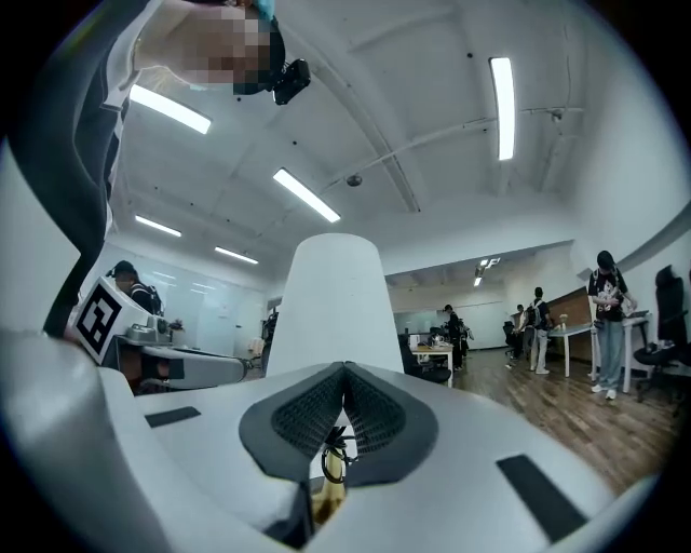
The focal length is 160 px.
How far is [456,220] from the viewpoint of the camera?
7.987ft

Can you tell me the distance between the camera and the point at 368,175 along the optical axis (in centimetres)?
239.1

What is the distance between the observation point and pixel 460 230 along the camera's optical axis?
2.360m

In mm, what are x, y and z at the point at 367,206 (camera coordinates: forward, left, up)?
(3076, -428, 1379)

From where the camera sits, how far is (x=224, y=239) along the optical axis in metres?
4.189

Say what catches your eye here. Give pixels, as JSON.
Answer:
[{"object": "shade", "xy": [333, 302]}]

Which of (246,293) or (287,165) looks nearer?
(287,165)

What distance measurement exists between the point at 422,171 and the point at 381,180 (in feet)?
2.230

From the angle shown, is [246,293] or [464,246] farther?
[246,293]

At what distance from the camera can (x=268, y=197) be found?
2.921 m

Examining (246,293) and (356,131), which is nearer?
(356,131)

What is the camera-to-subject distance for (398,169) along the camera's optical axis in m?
2.031

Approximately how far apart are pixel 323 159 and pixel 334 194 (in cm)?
73.2

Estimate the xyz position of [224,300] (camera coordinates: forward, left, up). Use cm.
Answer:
(415.1, 360.8, -72.6)

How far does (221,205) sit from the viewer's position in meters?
3.020

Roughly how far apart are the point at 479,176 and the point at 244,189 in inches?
165.81

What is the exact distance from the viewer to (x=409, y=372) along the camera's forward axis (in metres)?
1.963

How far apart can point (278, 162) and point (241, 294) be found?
13.207ft
